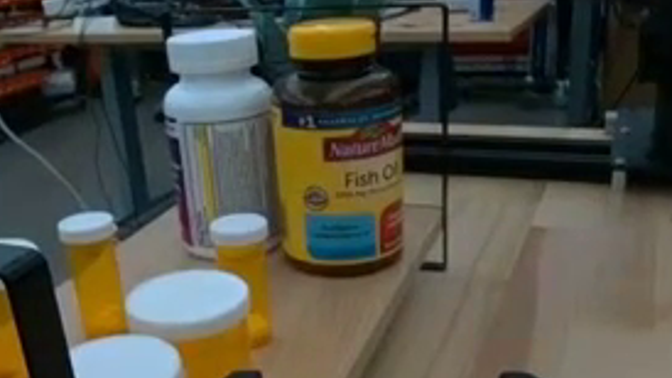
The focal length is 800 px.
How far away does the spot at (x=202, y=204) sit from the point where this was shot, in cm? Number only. 47.6
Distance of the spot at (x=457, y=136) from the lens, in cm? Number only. 81.1
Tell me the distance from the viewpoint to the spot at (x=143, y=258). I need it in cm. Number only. 48.9
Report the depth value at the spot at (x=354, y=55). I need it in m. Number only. 0.425
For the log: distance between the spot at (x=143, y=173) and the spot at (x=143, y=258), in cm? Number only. 289.4
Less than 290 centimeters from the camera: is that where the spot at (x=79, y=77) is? No.
